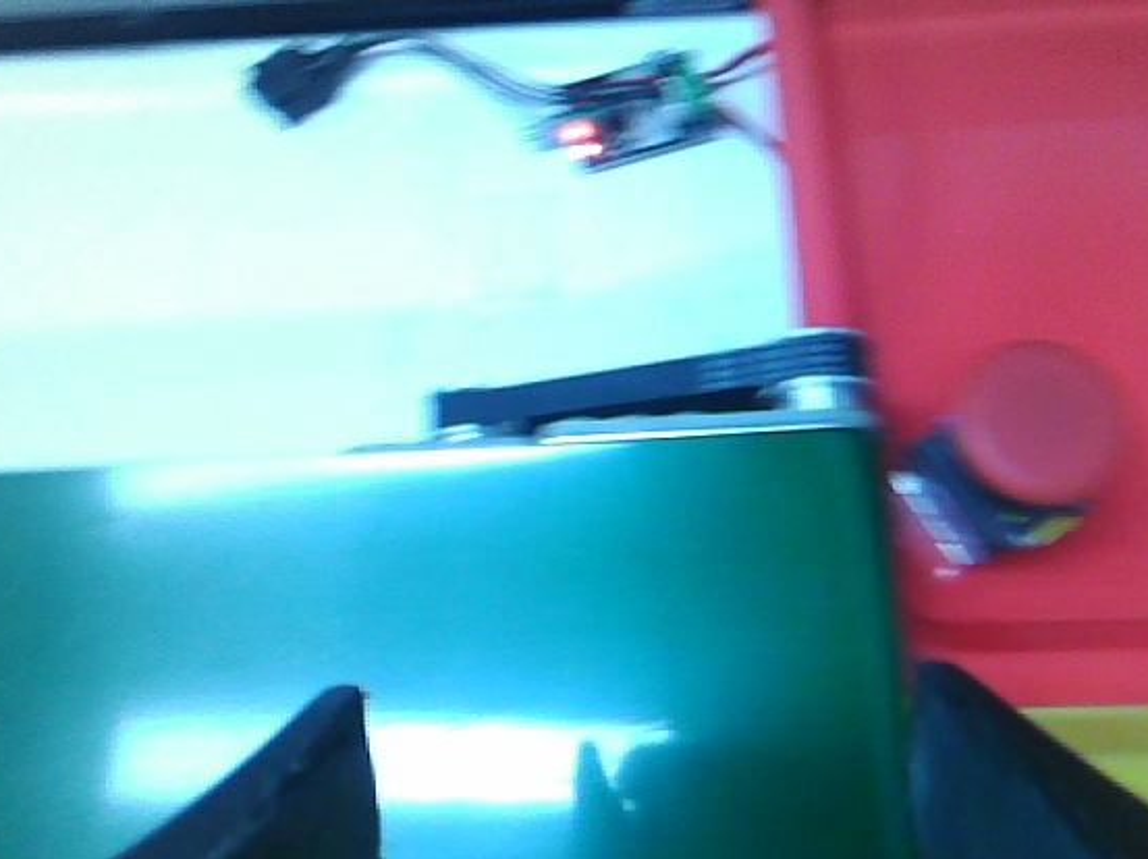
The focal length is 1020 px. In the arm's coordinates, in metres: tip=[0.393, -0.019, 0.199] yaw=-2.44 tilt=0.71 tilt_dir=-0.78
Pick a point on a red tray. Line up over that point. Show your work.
Red tray: pixel (1020, 171)
Spot straight below the gripper: (695, 797)
Error right in the picture ≈ 0.110 m
Error up in the picture ≈ 0.192 m
Picture right, in the arm's axes = (cos(yaw), sin(yaw)) = (cos(-2.44), sin(-2.44)) = (-0.764, -0.645)
Picture up, in the arm's axes = (-sin(yaw), cos(yaw)) = (0.645, -0.764)
Move = error right · picture right + error up · picture up = 0.110 · (-0.764, -0.645) + 0.192 · (0.645, -0.764) = (0.040, -0.218) m
Target = tip + move = (0.393, -0.019) + (0.040, -0.218) = (0.433, -0.237) m
Distance to move = √(0.040² + (-0.218)²) = 0.222 m
Lined up to begin with (within 0.02 m)? 0.222 ≥ 0.02, so no
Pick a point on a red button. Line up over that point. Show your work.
Red button: pixel (1039, 430)
Spot straight below the gripper: (695, 797)
Error right in the picture ≈ 0.080 m
Error up in the picture ≈ 0.076 m
Picture right, in the arm's axes = (cos(yaw), sin(yaw)) = (cos(-2.44), sin(-2.44)) = (-0.764, -0.645)
Picture up, in the arm's axes = (-sin(yaw), cos(yaw)) = (0.645, -0.764)
Move = error right · picture right + error up · picture up = 0.080 · (-0.764, -0.645) + 0.076 · (0.645, -0.764) = (-0.012, -0.110) m
Target = tip + move = (0.393, -0.019) + (-0.012, -0.110) = (0.381, -0.129) m
Distance to move = √((-0.012)² + (-0.110)²) = 0.111 m
Lined up to begin with (within 0.02 m)? 0.111 ≥ 0.02, so no
